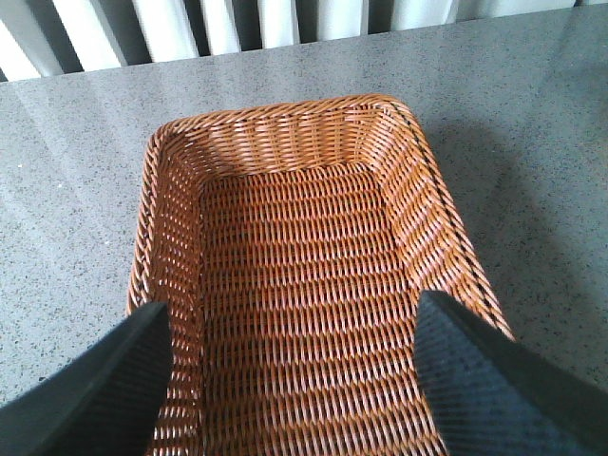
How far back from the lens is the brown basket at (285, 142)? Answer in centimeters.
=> approximately 45.2 centimetres
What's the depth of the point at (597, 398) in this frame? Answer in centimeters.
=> approximately 6.9 centimetres
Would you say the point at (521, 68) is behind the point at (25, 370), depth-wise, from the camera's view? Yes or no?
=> yes
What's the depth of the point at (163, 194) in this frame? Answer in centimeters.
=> approximately 39.6 centimetres
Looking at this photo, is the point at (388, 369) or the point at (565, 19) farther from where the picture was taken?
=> the point at (565, 19)
